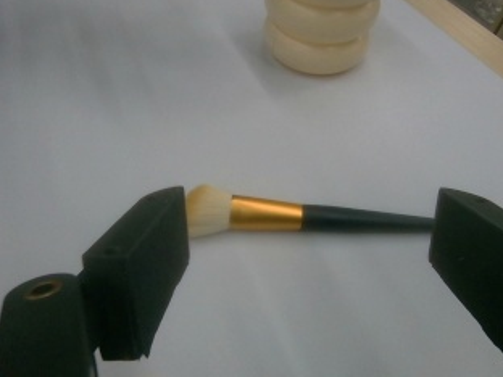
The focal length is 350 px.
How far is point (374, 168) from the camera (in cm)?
27.6
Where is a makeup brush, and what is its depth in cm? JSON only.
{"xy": [221, 211], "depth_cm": 21.8}
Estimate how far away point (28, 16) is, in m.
0.353
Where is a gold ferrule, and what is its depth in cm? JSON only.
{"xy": [257, 213], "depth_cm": 22.4}
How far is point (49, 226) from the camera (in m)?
0.225
